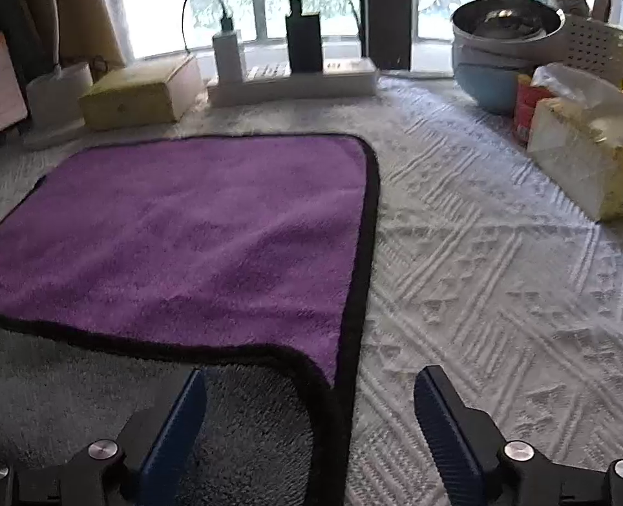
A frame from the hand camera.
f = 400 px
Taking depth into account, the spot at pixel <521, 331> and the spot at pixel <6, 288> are 11.4 inches apart.
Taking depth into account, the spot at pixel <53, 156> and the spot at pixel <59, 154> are 0.3 inches apart.
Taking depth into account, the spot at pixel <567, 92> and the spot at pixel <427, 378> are 9.2 inches apart.
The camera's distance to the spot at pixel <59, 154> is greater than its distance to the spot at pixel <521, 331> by 8.0 inches.
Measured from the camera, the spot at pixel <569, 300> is 6.6 inches away.
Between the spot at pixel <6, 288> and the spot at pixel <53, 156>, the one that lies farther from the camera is the spot at pixel <53, 156>.
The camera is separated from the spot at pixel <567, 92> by 8.5 inches.
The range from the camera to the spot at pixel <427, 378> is 4.0 inches.
